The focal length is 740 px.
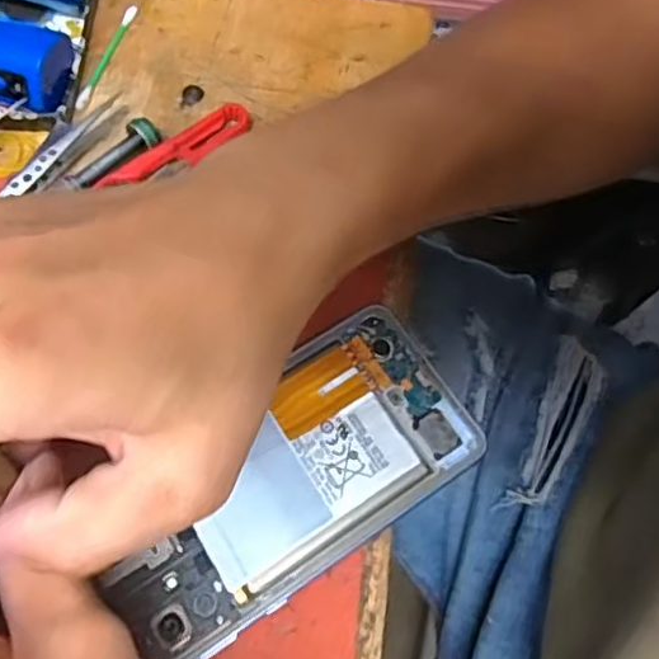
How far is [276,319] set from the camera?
0.199 metres

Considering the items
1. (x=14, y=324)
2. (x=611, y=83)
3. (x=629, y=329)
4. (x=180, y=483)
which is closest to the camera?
(x=14, y=324)

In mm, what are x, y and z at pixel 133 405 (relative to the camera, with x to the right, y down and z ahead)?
(-47, 18, 177)

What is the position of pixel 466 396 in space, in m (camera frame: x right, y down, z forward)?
(0.079, 0.037, 0.448)

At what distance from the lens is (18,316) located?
165 mm

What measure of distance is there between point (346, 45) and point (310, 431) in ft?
0.679

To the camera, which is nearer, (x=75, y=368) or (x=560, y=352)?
(x=75, y=368)

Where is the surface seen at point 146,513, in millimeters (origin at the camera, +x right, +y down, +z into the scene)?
(-46, 45, 189)

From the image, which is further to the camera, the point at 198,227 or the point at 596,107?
the point at 596,107

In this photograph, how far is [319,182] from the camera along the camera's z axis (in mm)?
216

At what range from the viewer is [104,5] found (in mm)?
373

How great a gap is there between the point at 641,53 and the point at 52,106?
251 mm

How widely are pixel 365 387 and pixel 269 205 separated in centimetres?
11.2

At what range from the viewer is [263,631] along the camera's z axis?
0.889 feet

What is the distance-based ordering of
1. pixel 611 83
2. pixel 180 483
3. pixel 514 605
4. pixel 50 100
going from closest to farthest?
pixel 180 483, pixel 611 83, pixel 50 100, pixel 514 605

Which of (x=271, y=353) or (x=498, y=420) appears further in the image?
(x=498, y=420)

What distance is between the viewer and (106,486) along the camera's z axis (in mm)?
192

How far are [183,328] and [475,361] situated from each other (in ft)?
0.960

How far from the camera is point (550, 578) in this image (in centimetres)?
42.3

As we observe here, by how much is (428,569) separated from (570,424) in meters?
0.132

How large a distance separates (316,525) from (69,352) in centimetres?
13.7

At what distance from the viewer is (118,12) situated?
37.4 centimetres

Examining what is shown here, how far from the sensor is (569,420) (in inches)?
17.39
